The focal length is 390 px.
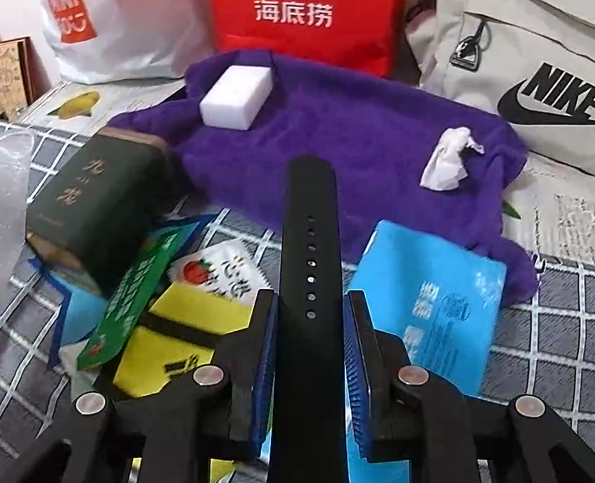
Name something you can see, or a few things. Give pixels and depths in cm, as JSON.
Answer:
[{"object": "white sponge block", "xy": [237, 97], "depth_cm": 36.1}, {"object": "purple towel", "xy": [353, 147], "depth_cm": 35.9}, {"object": "black watch strap", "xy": [312, 278], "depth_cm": 12.9}]

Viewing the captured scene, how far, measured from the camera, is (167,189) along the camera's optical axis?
0.993 feet

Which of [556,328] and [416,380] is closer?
[416,380]

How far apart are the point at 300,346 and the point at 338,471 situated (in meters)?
0.039

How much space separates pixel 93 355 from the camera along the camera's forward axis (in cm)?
20.1

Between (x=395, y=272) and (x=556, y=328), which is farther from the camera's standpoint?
(x=556, y=328)

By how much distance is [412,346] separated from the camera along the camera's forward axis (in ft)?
0.589

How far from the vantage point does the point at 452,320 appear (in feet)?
0.613

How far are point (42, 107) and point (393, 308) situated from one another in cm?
53.8

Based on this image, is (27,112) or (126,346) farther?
(27,112)

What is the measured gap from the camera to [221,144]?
0.361 metres

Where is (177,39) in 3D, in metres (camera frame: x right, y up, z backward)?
(-0.158, 0.255, -0.429)

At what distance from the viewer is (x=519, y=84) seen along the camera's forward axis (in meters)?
0.320

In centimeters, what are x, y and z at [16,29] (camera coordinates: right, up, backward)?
(-66.5, 46.8, -61.5)

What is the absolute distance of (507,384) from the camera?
215 mm

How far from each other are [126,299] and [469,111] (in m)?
0.357

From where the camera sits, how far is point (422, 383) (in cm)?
7.5

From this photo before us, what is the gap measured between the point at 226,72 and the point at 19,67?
25.32 inches
